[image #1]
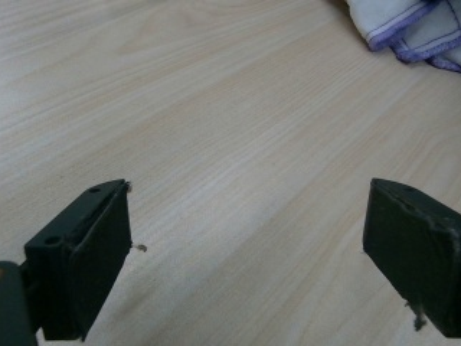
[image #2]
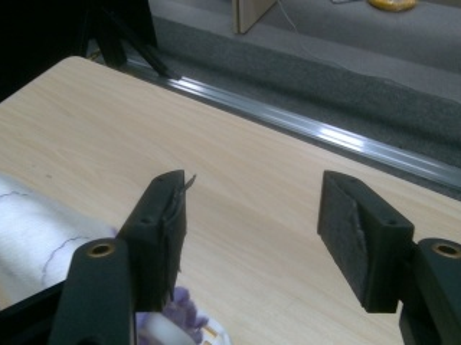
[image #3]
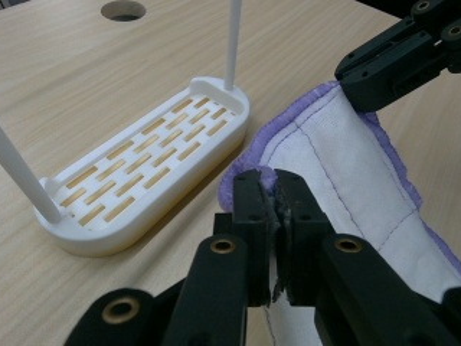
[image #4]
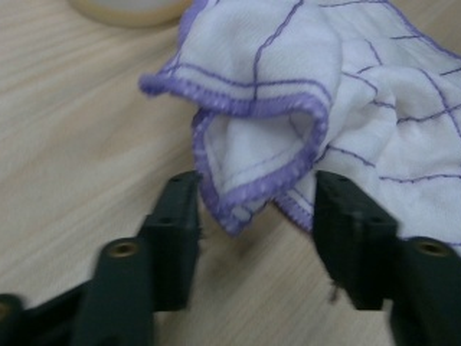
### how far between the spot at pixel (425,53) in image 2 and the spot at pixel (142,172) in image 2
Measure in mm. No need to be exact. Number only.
1600

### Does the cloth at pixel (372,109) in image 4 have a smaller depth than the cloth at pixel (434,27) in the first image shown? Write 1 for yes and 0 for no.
1

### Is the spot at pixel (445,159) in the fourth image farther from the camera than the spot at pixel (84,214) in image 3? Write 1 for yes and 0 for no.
0

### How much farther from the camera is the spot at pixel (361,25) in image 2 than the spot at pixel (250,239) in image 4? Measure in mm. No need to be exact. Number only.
1516

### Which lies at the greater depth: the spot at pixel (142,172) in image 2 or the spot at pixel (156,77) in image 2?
spot at pixel (156,77) in image 2

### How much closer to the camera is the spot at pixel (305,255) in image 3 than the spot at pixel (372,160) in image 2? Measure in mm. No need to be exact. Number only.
1078

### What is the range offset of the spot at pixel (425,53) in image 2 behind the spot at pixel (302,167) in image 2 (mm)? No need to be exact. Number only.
1100

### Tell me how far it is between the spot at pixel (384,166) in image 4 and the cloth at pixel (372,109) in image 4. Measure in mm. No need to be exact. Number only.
30

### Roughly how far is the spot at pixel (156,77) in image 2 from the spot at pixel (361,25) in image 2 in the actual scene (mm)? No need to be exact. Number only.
1092

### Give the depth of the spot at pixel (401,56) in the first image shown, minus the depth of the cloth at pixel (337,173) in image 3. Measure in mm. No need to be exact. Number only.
97

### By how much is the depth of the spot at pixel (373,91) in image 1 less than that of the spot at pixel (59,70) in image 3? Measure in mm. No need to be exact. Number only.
76

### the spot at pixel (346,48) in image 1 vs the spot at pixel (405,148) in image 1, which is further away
spot at pixel (346,48) in image 1

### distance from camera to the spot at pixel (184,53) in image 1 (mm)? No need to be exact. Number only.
196

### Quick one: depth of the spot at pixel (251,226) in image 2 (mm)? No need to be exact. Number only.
340

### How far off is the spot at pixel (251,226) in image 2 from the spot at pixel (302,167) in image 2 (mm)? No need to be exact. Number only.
100

